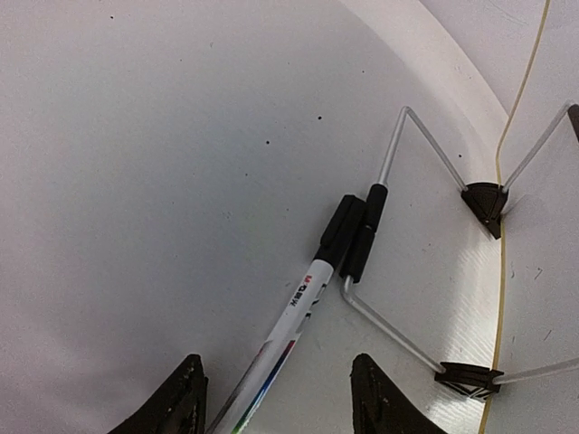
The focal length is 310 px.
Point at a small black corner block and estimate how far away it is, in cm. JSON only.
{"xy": [485, 198], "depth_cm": 22.5}
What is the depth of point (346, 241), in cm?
14.2
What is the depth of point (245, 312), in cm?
11.2
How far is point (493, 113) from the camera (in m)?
0.435
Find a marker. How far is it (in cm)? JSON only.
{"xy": [248, 395], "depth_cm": 9.9}
